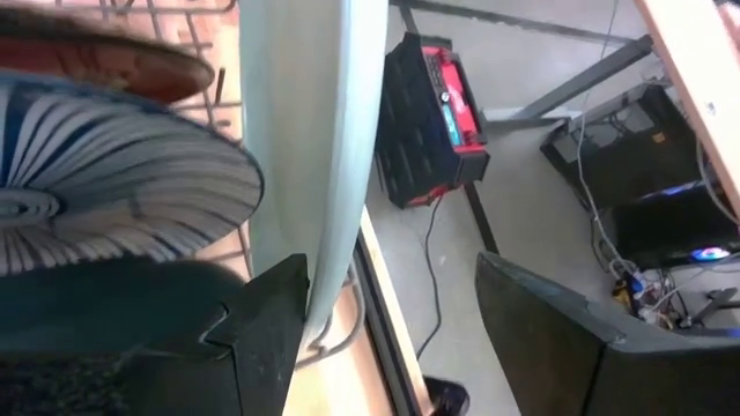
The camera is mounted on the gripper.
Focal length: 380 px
- depth of the point at (411, 269)
Answer in a sentence.
- In camera coordinates, the point at (411, 269) has a depth of 1436 millimetres.
- Need depth of the point at (478, 160) from the camera. Answer in a sentence.
- The point at (478, 160) appears at a camera distance of 1191 millimetres.
- How far off is the point at (121, 98) from whoever took this picture? Answer in a sentence.
- The camera is separated from the point at (121, 98) by 107 millimetres.
- Need depth of the point at (541, 20) from the camera. Answer in a sentence.
- The estimated depth of the point at (541, 20) from the camera is 2517 millimetres.
